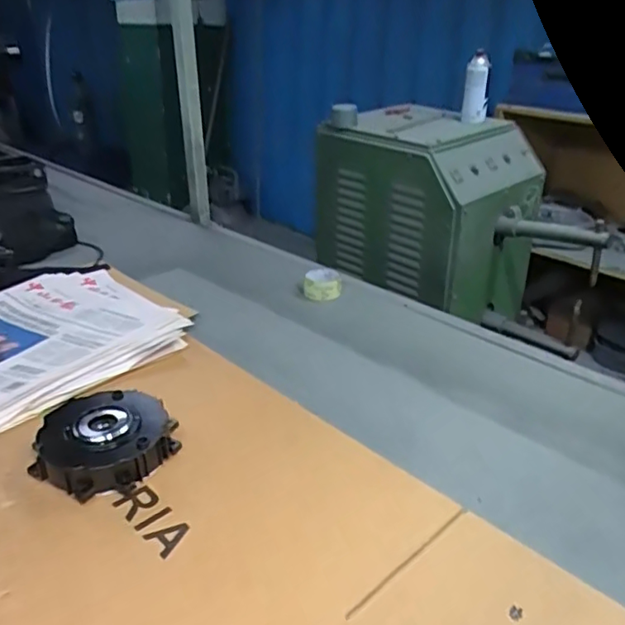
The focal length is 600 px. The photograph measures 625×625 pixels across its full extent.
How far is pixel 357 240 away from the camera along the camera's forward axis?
5.335ft

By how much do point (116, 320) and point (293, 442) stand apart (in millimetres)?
505

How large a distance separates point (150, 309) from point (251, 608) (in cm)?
69.0

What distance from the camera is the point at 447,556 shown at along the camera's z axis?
68.7 centimetres

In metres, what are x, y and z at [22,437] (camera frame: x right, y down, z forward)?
(-0.406, 0.176, 0.837)

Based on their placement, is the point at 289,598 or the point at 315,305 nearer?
the point at 289,598

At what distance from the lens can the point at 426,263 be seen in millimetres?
1408

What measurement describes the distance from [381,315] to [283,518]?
0.645 m

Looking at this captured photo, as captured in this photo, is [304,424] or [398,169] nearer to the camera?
[304,424]

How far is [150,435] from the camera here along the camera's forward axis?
811 millimetres

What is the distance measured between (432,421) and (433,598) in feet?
1.202

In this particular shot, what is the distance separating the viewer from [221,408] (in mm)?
927

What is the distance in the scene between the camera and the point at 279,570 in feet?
2.204

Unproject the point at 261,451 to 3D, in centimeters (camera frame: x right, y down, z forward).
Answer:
(-7.2, 19.8, 84.9)

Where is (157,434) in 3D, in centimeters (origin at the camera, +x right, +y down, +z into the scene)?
(-21.4, 16.8, 82.3)

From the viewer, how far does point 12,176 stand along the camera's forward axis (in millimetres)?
1589

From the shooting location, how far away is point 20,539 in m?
0.699

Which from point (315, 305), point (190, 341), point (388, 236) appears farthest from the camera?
point (388, 236)

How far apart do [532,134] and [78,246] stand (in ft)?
5.516

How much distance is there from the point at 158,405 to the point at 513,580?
513mm

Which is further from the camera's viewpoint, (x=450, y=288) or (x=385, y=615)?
(x=450, y=288)

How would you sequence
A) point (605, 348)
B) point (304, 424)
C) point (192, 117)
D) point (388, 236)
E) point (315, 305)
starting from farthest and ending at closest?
point (605, 348) > point (192, 117) > point (388, 236) > point (315, 305) > point (304, 424)

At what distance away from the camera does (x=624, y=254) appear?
2.218 metres
